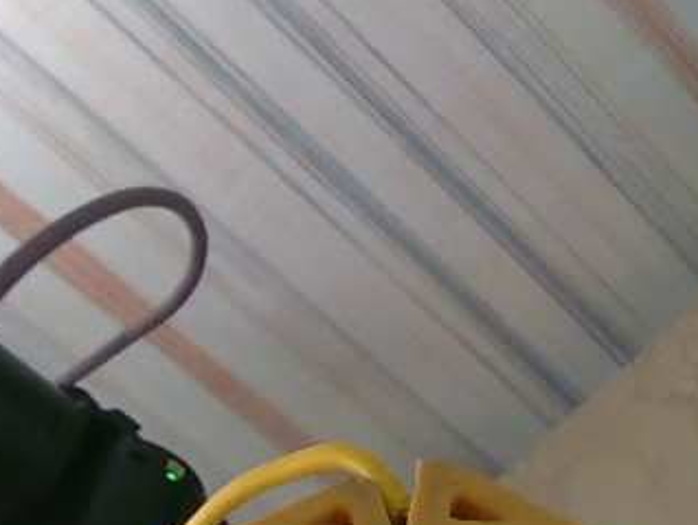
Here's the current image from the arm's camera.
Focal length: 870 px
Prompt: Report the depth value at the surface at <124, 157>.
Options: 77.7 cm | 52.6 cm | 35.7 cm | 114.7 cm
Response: 77.7 cm

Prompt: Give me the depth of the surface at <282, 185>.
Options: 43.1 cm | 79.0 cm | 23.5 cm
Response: 79.0 cm

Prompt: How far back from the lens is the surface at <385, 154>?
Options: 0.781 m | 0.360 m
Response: 0.781 m

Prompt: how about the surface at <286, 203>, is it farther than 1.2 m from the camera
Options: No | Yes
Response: No

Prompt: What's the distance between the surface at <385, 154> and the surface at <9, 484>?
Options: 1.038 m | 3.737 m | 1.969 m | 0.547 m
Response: 0.547 m

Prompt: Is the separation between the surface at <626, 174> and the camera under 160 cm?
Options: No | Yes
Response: Yes

